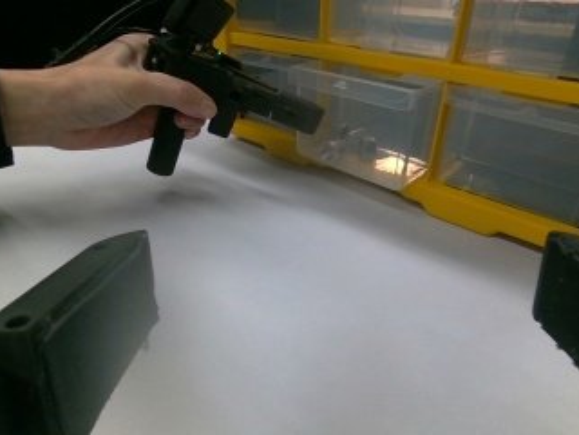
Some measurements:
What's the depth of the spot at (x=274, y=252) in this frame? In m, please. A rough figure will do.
Somewhere near 0.28 m.
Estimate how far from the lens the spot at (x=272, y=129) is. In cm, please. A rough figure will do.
Maybe 43 cm.
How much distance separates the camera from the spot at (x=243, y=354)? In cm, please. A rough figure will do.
Roughly 21 cm.
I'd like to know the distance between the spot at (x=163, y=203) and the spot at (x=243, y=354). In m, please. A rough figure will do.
I'd say 0.18 m.
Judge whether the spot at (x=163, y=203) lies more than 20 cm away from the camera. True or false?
true
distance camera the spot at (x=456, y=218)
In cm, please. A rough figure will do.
About 30 cm from the camera.
